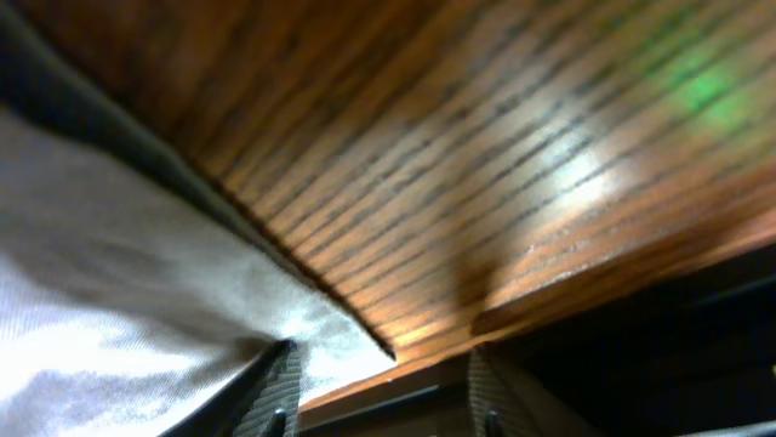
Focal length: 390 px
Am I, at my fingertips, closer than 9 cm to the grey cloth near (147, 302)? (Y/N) Y
